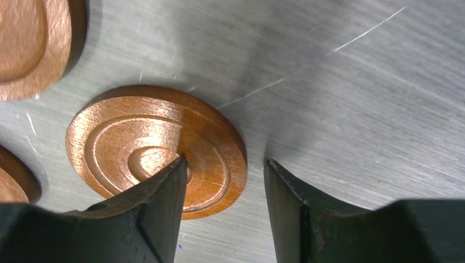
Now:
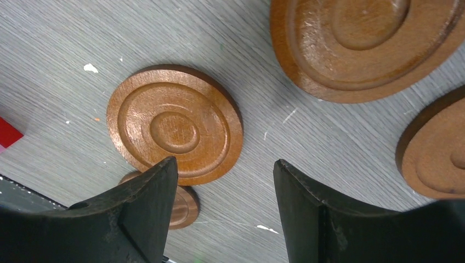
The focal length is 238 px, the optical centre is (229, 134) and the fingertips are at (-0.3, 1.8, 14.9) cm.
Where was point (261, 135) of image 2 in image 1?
[32, 154]
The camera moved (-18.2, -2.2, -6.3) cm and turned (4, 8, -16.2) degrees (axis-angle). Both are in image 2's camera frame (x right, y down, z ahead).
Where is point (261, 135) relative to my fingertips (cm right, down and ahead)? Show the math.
Same point in image 1: (32, 154)
Lens distortion: small
With the camera's turn undone = (32, 154) rotated by (-4, -8, 16.2) degrees = (-31, 106)
Parallax in x = -31 − 261 = -292 px
Pixels from centre = -31 − 229 = -260 px
Depth = (focal length × move right − pixels from centre × move ahead) ÷ parallax = (238 × (-18.2) − (-260) × (-6.3)) ÷ (-292) = (-4331.6 − 1638) ÷ (-292) = -5969.6 ÷ (-292) = 20.4 cm
Right of the camera = (x − centre x) × depth ÷ focal length = (261 − 229) × 20.4 ÷ 238 = 2.7 cm
Down from the camera = (y − centre y) × depth ÷ focal length = (135 − 134) × 20.4 ÷ 238 = 0.1 cm
Offset = (right, down, depth) − fingertips = (2.7, 0.1, 20.4) − (-0.3, 1.8, 14.9) = (3.0, -1.7, 5.5) cm
Is that point where the fingertips would close? no
